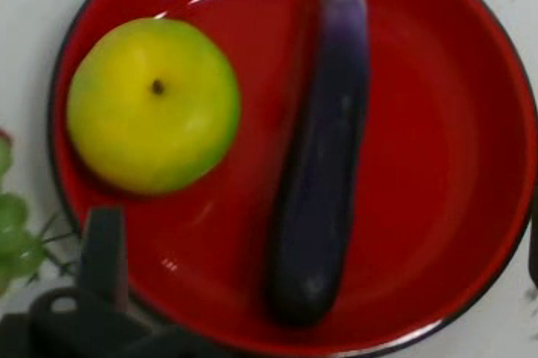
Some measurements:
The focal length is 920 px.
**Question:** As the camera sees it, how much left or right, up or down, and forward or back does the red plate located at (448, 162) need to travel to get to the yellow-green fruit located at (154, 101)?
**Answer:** left by 149 millimeters, up by 30 millimeters, back by 61 millimeters

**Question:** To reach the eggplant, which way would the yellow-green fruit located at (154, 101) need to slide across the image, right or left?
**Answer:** right

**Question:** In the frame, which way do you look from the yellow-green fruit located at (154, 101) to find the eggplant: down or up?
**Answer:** down

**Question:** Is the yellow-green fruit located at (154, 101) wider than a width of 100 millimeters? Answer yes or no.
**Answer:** no

